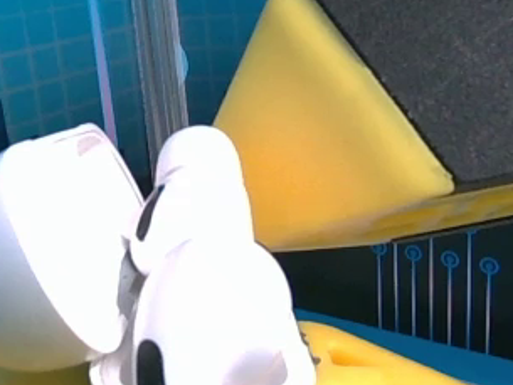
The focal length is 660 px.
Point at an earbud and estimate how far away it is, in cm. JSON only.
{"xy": [212, 326], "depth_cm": 6.7}
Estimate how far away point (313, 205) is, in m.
0.087
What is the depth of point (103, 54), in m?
0.726
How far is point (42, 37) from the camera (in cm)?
65.6
